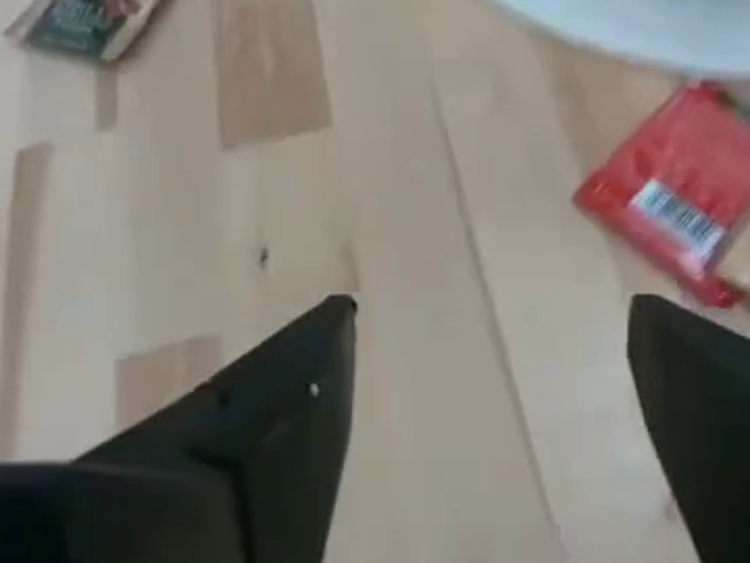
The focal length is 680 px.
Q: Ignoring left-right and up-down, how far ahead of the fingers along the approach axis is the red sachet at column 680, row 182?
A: 13.4 centimeters.
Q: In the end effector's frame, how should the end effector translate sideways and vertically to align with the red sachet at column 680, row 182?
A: Right: 7.9 centimeters, then down: 2.2 centimeters.
